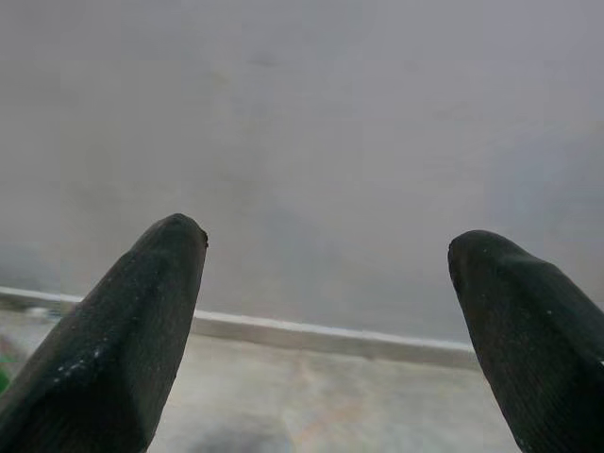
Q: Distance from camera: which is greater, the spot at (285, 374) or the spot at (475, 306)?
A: the spot at (285, 374)
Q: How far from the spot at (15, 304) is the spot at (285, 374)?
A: around 70 centimetres
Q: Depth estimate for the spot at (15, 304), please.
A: around 95 centimetres
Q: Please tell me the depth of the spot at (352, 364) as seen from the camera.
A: around 89 centimetres
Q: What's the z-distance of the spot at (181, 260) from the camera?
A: around 8 centimetres
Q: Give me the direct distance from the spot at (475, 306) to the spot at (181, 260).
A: around 7 centimetres
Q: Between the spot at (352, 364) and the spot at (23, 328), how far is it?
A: around 80 centimetres
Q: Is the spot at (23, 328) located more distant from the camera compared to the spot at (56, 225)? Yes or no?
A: yes
